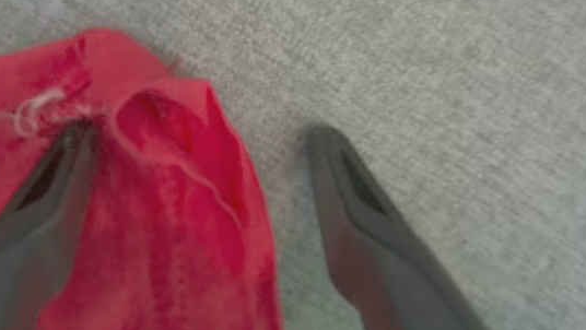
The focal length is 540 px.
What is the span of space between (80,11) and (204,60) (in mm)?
21

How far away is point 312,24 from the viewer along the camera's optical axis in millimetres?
85

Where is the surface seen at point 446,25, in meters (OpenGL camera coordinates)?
(0.025, 0.023, -0.092)

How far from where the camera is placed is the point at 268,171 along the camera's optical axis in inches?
3.56

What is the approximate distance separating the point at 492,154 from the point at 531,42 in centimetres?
2.0

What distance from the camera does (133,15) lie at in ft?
0.251

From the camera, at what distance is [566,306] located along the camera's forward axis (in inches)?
4.44

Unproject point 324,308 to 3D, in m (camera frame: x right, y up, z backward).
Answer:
(0.005, -0.025, -0.101)

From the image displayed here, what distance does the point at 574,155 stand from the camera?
105 millimetres

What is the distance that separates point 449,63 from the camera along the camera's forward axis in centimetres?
9.4

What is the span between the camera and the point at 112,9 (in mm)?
75

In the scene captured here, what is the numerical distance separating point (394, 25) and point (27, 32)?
0.189 feet

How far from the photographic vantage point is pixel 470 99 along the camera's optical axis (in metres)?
0.096

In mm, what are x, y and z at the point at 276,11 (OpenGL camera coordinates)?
(-3, 24, -83)

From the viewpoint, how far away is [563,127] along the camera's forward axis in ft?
0.339

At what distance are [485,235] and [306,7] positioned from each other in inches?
2.01
